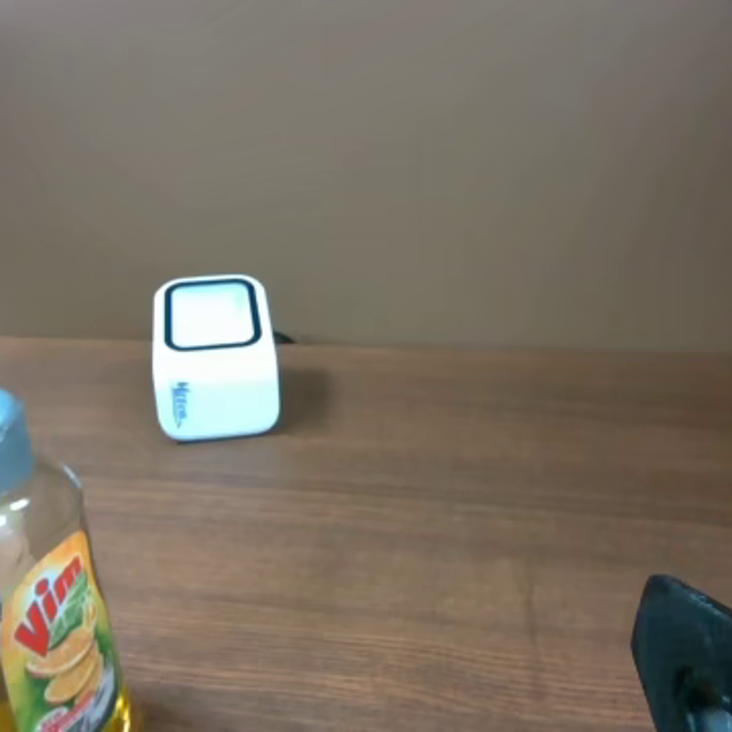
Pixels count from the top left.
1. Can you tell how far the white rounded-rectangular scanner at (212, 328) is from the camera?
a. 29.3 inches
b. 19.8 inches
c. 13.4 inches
b.
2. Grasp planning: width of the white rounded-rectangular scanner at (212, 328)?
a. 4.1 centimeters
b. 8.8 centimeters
b.
